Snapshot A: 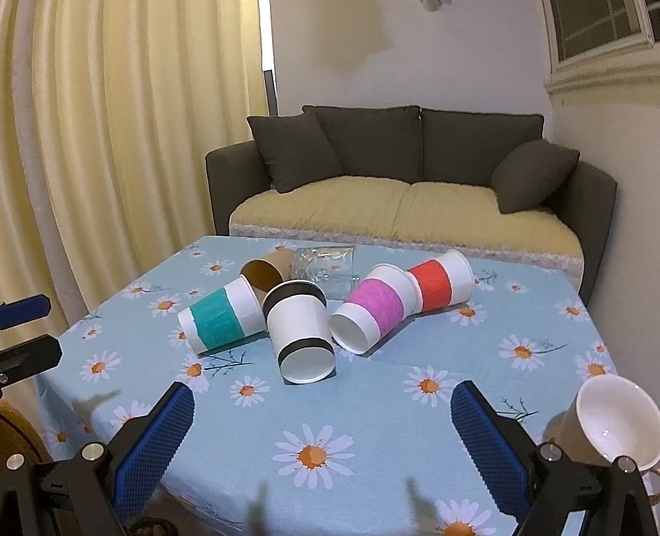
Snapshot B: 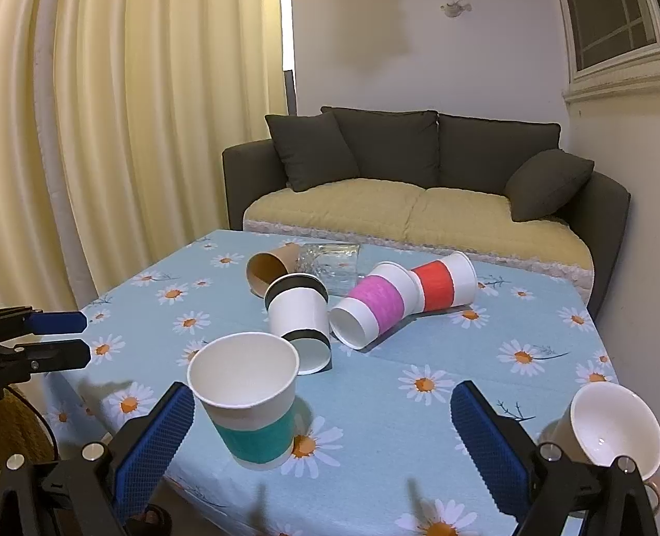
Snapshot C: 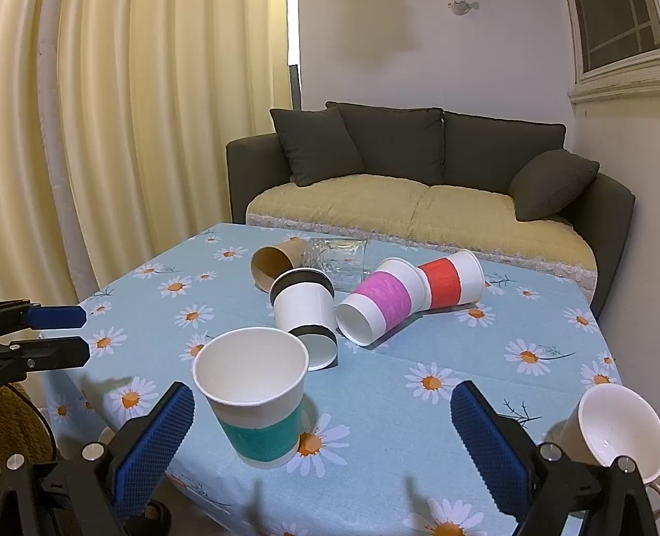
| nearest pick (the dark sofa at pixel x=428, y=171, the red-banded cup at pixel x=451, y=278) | the red-banded cup |
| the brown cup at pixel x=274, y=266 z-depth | 0.464 meters |
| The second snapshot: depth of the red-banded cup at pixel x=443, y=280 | 0.373 meters |
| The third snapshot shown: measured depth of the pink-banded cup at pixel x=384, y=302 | 0.324 meters |
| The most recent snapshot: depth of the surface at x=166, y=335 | 0.354 meters |
